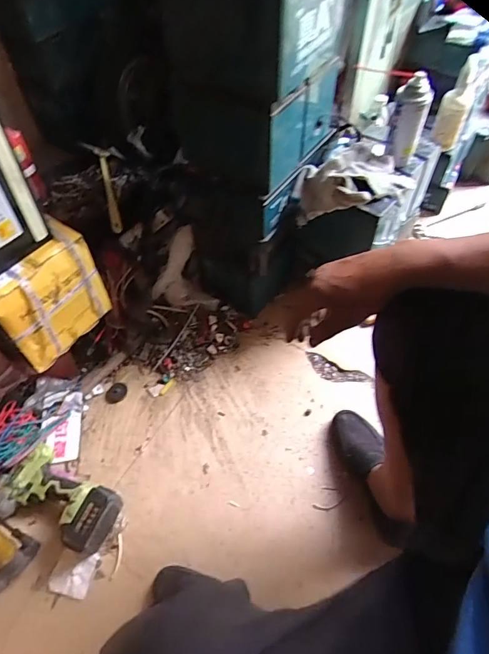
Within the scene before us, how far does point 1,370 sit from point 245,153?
0.712m

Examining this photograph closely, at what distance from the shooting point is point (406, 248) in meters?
0.468

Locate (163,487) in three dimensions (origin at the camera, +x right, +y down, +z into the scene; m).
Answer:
(-0.167, 0.331, 0.855)

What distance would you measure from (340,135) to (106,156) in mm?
585

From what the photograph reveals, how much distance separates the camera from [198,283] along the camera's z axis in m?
1.116

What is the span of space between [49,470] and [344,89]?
1175 millimetres

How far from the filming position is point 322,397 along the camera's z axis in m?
0.964

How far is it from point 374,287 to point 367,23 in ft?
2.974

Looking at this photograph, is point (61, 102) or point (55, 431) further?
point (61, 102)

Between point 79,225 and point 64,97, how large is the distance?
0.396 meters

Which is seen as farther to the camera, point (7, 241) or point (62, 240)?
point (62, 240)

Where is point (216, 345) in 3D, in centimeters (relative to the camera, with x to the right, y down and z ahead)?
(-7.1, 4.6, 104.1)

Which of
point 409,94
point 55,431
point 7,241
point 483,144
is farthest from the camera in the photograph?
point 483,144

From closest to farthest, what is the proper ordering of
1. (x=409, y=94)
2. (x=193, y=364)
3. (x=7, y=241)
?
(x=7, y=241)
(x=409, y=94)
(x=193, y=364)

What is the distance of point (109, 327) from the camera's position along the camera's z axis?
1.013m

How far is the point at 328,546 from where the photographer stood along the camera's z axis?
79.0cm

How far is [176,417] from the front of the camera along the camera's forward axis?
95.1cm

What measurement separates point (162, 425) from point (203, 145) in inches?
26.13

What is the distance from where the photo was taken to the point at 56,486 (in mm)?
811

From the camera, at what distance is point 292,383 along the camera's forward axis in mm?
989

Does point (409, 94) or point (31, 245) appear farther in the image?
point (409, 94)

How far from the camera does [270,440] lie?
2.996 ft

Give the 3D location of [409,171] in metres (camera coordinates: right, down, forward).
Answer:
(0.360, -0.338, 0.906)
